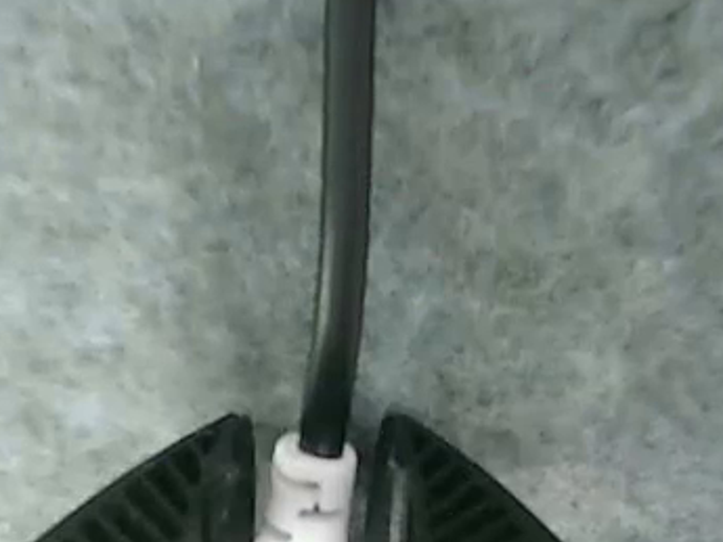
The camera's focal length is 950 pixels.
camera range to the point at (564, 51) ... 109 mm
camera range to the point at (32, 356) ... 123 mm
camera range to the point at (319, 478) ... 113 mm
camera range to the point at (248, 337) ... 122 mm
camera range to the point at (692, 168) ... 113 mm
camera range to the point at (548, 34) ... 108 mm
